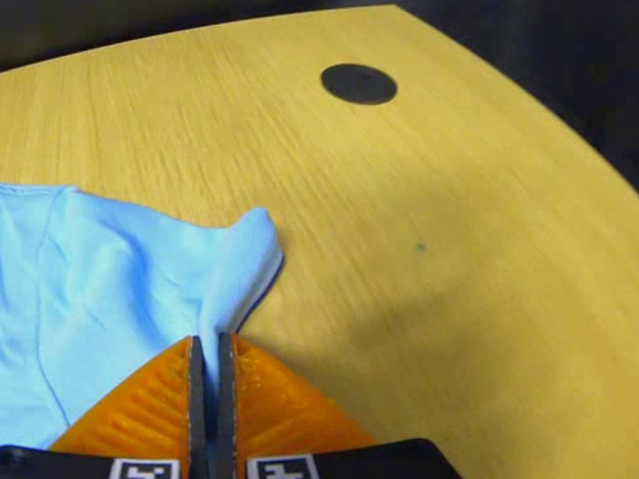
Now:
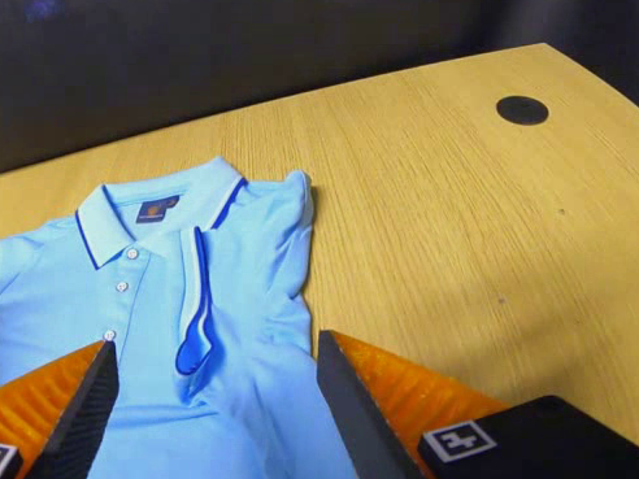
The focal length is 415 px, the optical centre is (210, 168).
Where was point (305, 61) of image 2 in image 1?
[50, 11]
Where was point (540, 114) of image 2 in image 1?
[383, 90]
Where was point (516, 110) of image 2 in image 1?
[349, 84]
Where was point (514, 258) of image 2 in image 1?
[332, 337]
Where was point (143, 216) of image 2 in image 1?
out of view
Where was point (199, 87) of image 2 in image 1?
out of view
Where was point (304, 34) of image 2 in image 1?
out of view
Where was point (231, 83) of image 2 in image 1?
out of view
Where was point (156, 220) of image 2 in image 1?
out of view
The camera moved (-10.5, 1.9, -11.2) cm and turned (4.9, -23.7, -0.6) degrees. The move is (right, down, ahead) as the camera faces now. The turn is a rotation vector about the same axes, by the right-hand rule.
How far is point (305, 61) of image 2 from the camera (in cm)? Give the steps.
In image 1: (50, 11)
Lens distortion: too large to triangulate
Depth by eye ~ 45.5 cm
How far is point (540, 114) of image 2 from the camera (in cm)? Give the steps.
In image 1: (383, 90)
Lens distortion: too large to triangulate
Depth by eye ~ 31.5 cm
